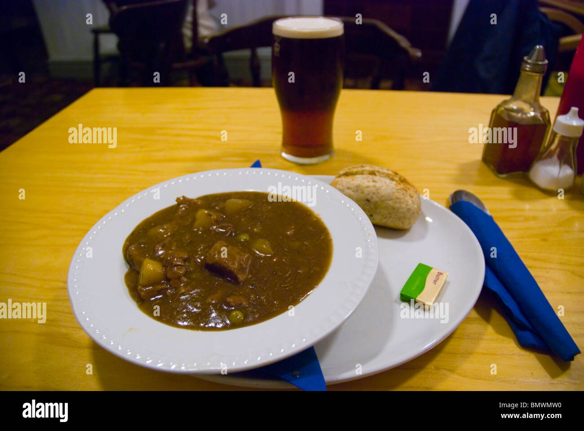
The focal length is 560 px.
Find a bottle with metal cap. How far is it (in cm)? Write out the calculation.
Location: (519, 122)
Edges: (502, 176), (542, 46)
Apparent size = sqrt((542 - 502)^2 + (176 - 46)^2) = 136 px
Real size: about 13.8 cm
Depth = focal length * real size / apparent size = 560 * 13.8 / 136 = 56.8 cm
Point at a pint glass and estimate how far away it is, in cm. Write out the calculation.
Location: (307, 84)
Edges: (307, 16), (307, 163)
Apparent size = 163 - 16 = 147 px
Real size: about 15.5 cm
Depth = focal length * real size / apparent size = 560 * 15.5 / 147 = 59.0 cm
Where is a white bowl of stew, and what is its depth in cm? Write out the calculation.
Location: (222, 271)
Edges: (70, 296), (376, 243)
Apparent size = sqrt((376 - 70)^2 + (296 - 243)^2) = 311 px
Real size: about 22.5 cm
Depth = focal length * real size / apparent size = 560 * 22.5 / 311 = 40.5 cm
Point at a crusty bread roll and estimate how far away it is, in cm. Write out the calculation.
Location: (381, 195)
Edges: (340, 172), (418, 216)
Apparent size = sqrt((418 - 340)^2 + (216 - 172)^2) = 90 px
Real size: about 8.0 cm
Depth = focal length * real size / apparent size = 560 * 8.0 / 90 = 49.8 cm
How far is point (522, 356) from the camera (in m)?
0.398
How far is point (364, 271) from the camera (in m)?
0.393
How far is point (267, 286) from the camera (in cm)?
40.4
